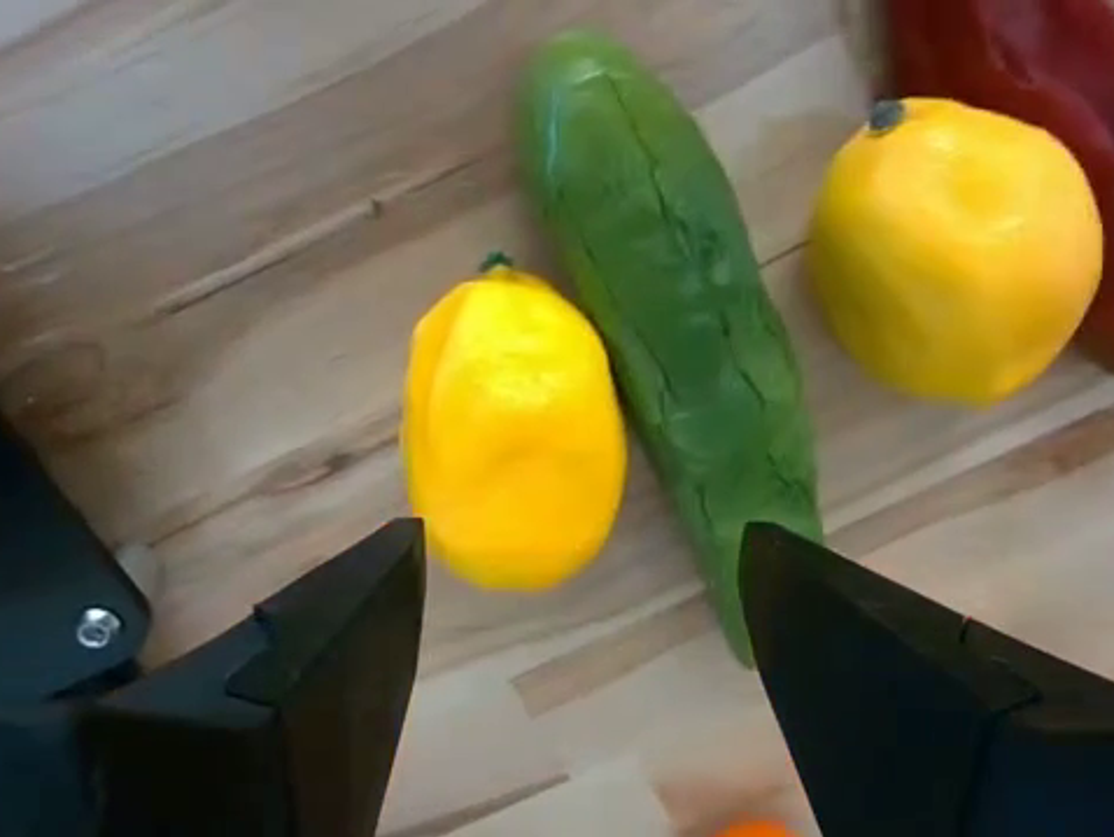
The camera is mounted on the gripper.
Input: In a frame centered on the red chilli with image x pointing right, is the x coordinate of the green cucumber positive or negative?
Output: negative
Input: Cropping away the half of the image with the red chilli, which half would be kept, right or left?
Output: left
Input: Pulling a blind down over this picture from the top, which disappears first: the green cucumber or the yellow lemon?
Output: the green cucumber
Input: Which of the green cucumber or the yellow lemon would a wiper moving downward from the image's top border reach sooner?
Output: the green cucumber
